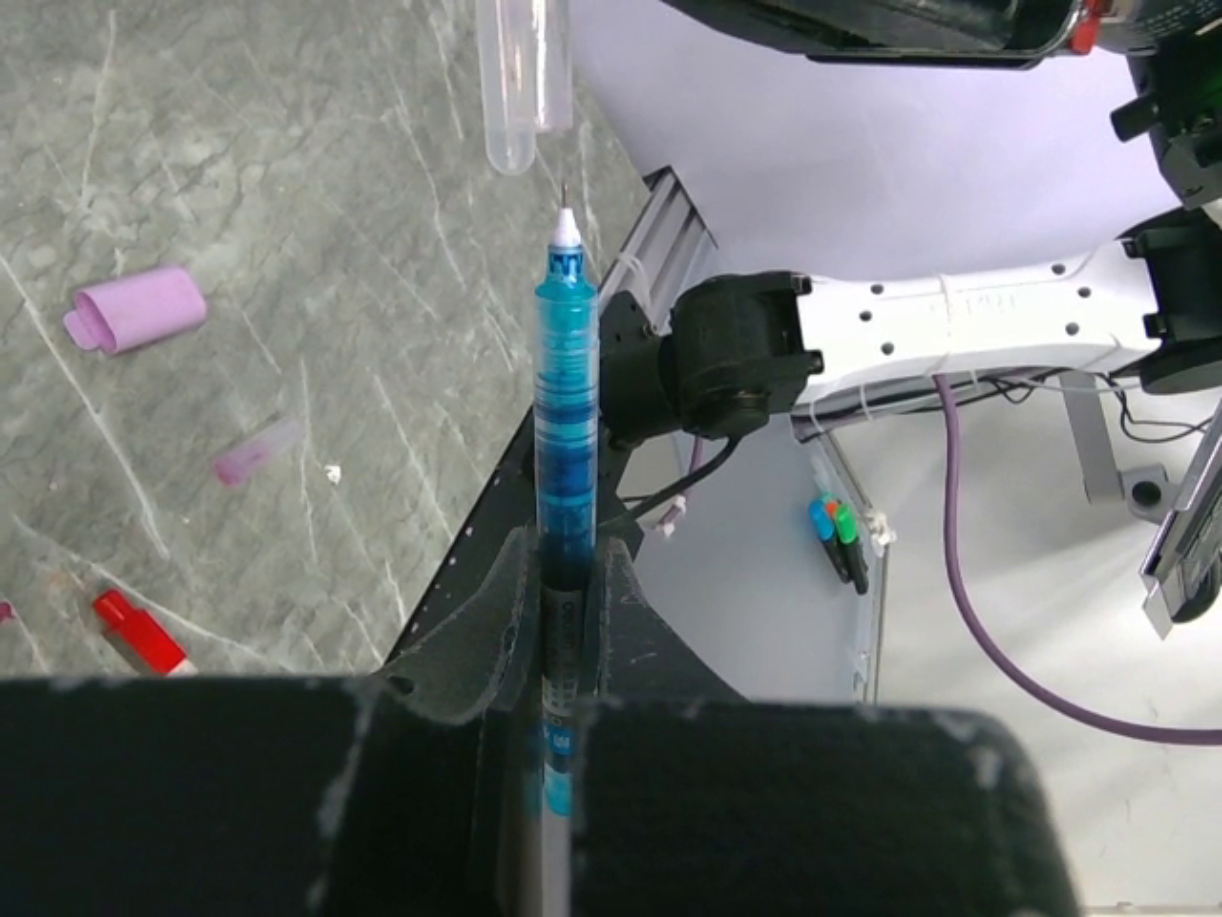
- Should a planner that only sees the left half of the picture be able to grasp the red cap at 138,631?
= yes
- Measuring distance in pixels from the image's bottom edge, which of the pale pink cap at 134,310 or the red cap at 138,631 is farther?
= the pale pink cap
